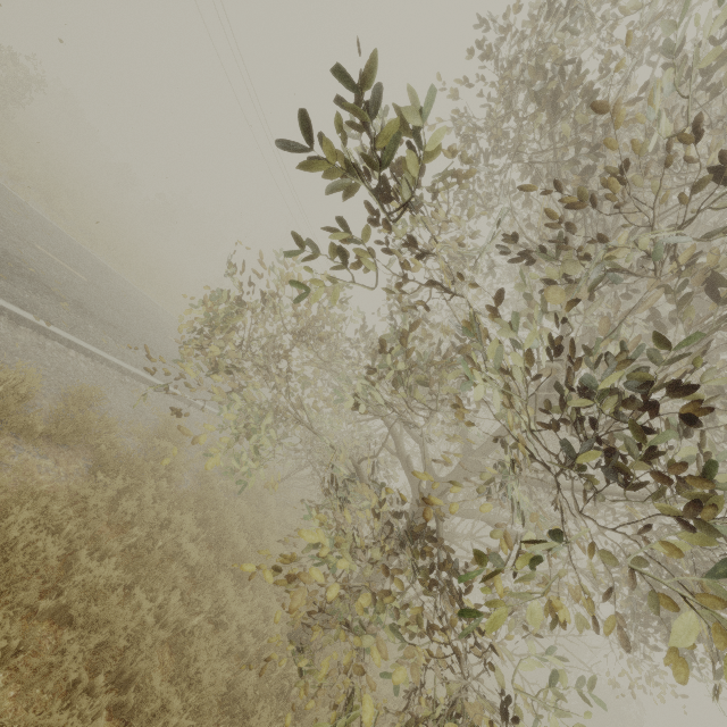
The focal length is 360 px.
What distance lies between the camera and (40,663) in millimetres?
3482

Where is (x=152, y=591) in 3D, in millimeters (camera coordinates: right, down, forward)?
(-2944, 3182, 5078)

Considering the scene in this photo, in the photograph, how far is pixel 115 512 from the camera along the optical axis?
588 cm

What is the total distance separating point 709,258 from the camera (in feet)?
9.46

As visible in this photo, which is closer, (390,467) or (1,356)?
(1,356)

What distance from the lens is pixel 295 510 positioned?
39.1 ft

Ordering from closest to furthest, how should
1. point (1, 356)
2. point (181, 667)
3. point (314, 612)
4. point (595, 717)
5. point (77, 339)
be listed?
point (314, 612), point (181, 667), point (1, 356), point (77, 339), point (595, 717)

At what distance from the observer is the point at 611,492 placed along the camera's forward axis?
19.6ft

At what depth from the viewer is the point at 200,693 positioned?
4.22 meters

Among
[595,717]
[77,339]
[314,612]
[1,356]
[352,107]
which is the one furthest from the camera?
[595,717]

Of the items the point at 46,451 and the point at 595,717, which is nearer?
the point at 46,451

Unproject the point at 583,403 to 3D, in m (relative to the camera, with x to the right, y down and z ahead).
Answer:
(1.19, 0.22, 1.96)

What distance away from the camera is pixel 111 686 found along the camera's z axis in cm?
392

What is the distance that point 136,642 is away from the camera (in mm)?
4496

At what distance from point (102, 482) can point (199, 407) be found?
20.9 ft

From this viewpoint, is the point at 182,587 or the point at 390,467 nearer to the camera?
the point at 182,587

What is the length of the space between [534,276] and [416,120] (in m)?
1.73

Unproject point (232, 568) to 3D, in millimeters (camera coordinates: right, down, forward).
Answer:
(-2617, 4089, 7250)

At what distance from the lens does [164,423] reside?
8.45 meters

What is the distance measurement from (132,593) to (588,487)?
539 centimetres

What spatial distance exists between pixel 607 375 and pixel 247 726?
5875 millimetres

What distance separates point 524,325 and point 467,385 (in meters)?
3.12

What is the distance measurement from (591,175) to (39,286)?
10.6 metres
